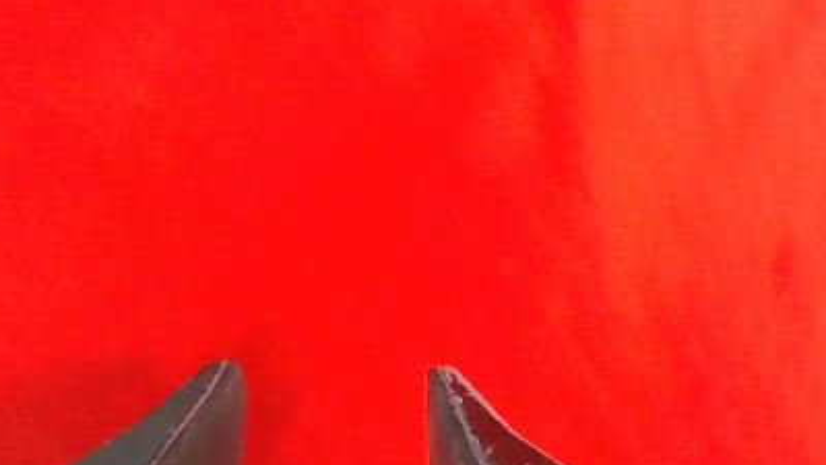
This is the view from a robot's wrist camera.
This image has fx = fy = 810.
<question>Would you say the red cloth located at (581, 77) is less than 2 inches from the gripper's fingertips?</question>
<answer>No.</answer>
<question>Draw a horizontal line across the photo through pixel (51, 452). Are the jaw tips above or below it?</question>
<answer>Above.</answer>
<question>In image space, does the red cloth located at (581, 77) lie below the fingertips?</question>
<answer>No.</answer>
